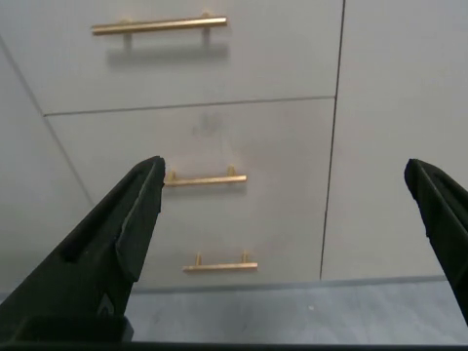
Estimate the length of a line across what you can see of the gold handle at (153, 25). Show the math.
Actual size: about 15.4 cm
Edge pixels: (91, 30), (227, 20)
Size in the image = sqrt((227 - 91)^2 + (30 - 20)^2) = 136 px
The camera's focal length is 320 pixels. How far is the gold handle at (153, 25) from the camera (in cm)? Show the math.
Depth = focal length * actual size / size in the image = 320 * 15.4 / 136 = 36.2 cm
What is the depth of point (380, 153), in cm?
55.0
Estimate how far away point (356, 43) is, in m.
0.418
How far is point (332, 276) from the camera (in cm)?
82.8
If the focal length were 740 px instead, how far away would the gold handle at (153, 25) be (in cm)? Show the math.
Depth = focal length * actual size / size in the image = 740 * 15.4 / 136 = 83.8 cm
